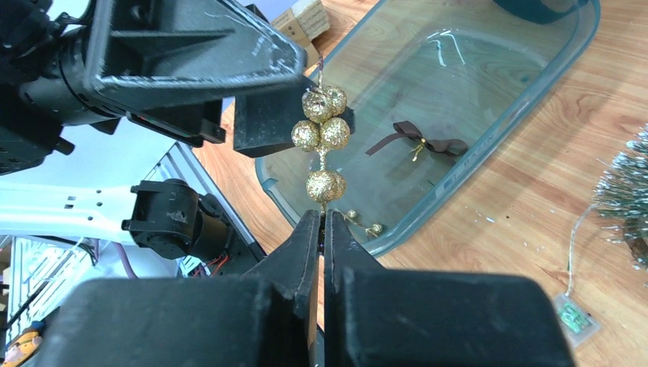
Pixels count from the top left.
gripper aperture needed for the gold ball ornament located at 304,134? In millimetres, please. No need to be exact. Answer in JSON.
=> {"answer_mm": 13}
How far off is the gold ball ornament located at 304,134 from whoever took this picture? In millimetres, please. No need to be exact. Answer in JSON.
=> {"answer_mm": 142}
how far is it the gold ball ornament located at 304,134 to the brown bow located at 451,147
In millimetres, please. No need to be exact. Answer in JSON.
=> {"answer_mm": 280}
